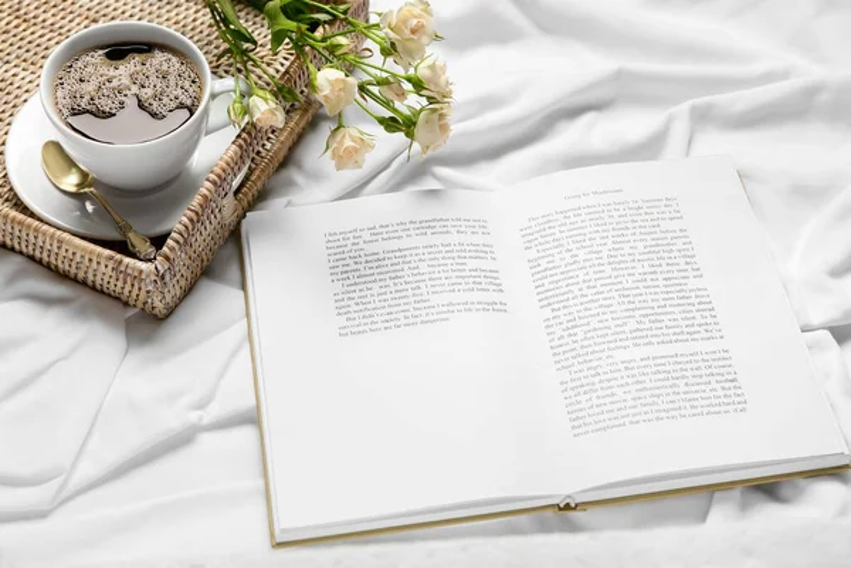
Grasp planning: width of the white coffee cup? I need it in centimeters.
Approximately 9.8 cm.

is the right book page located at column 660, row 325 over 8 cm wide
Yes.

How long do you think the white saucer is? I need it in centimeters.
Approximately 14.1 cm.

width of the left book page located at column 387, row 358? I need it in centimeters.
Approximately 16.1 cm.

